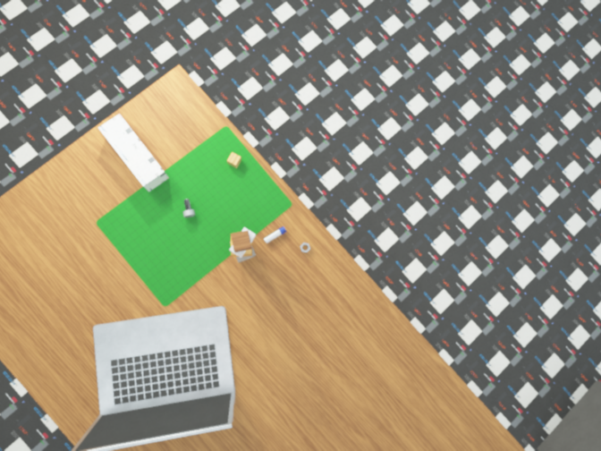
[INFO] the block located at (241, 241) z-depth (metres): 1.17
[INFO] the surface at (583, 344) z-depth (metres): 2.33
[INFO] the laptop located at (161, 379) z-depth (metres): 1.25
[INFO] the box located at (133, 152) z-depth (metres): 1.28
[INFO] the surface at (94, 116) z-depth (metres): 2.31
